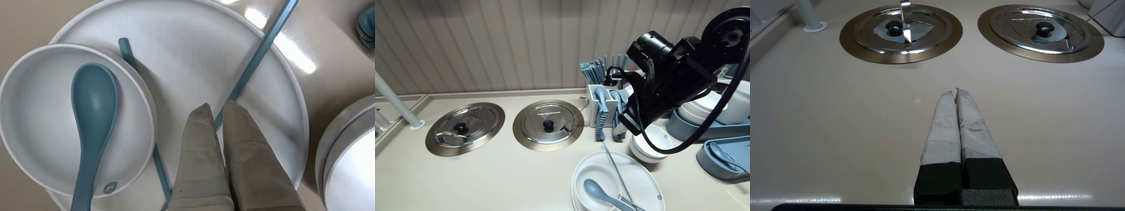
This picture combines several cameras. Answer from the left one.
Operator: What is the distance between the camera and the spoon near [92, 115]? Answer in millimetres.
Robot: Maybe 266 mm.
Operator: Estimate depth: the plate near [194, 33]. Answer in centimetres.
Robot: Approximately 26.6 cm.
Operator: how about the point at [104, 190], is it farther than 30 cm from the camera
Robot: no
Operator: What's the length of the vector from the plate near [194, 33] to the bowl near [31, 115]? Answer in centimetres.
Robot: It's about 14.5 cm.
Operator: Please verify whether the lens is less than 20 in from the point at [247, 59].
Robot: yes
